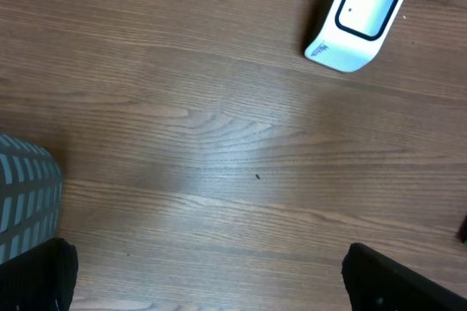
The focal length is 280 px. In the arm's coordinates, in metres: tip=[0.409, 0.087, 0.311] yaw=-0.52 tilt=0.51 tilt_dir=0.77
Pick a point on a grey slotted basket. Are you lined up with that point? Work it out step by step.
Grey slotted basket: pixel (14, 172)
Going straight down, the gripper lands at: (174, 186)
Offset right in the picture ≈ -0.132 m
Offset up in the picture ≈ 0.025 m
Picture right, in the arm's axes = (cos(yaw), sin(yaw)) = (cos(-0.52), sin(-0.52)) = (0.868, -0.497)
Picture up, in the arm's axes = (-sin(yaw), cos(yaw)) = (0.497, 0.868)
Move = offset right * picture right + offset up * picture up = -0.132 * (0.868, -0.497) + 0.025 * (0.497, 0.868) = (-0.102, 0.087) m
Target = tip + move = (0.409, 0.087) + (-0.102, 0.087) = (0.307, 0.174) m
Length of the move = sqrt((-0.102)^2 + 0.087^2) = 0.134 m
Lined up (within 0.02 m)? 0.134 >= 0.02, so no
